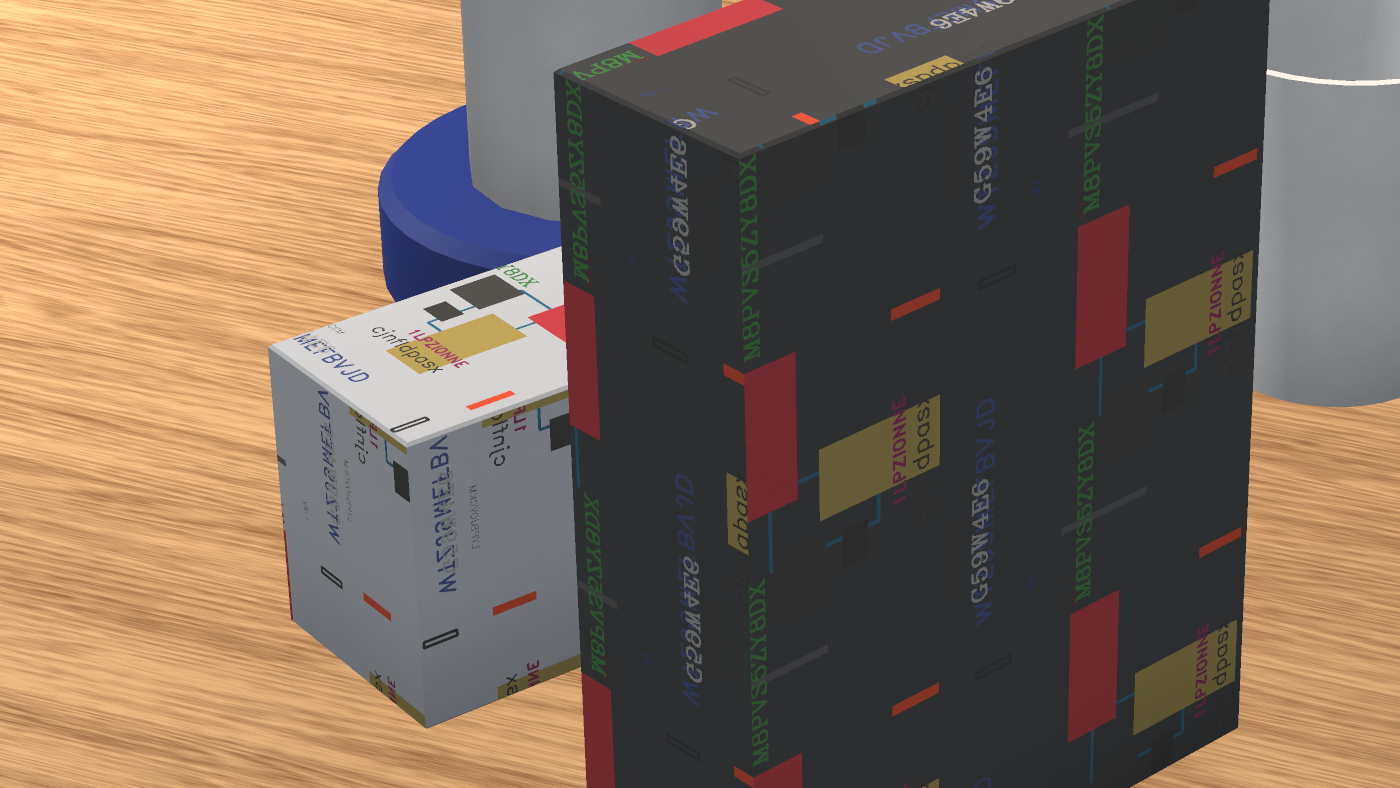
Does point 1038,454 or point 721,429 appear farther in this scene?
point 1038,454

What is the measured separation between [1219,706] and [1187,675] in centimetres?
1.8

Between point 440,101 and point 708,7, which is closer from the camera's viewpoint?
point 708,7

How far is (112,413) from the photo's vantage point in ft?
3.854

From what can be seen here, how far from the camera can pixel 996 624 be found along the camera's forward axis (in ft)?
3.084

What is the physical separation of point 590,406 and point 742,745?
0.080 metres

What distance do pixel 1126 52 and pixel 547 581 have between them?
0.727ft

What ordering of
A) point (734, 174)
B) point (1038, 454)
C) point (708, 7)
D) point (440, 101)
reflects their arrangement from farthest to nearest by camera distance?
point (440, 101)
point (708, 7)
point (1038, 454)
point (734, 174)

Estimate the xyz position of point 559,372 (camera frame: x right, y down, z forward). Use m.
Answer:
(-0.034, -0.005, 1.019)

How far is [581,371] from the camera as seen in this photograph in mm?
900

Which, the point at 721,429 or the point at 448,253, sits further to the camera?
the point at 448,253

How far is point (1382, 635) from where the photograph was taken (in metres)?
1.055

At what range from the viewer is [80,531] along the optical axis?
3.667 feet

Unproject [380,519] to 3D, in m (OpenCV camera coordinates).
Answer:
(-0.078, 0.030, 1.013)

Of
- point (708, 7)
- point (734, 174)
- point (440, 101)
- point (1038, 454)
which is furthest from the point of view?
point (440, 101)

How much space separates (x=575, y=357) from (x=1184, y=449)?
154 millimetres

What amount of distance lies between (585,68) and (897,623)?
0.144 metres

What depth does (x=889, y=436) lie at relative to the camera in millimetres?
892

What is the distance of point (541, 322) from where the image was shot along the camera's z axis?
1042 millimetres

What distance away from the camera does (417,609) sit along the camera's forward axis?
1.011 meters

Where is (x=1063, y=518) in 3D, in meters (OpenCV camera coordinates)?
(0.082, 0.028, 0.943)

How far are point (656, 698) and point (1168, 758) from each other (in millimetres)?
149

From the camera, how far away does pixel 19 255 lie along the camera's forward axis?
1.263m
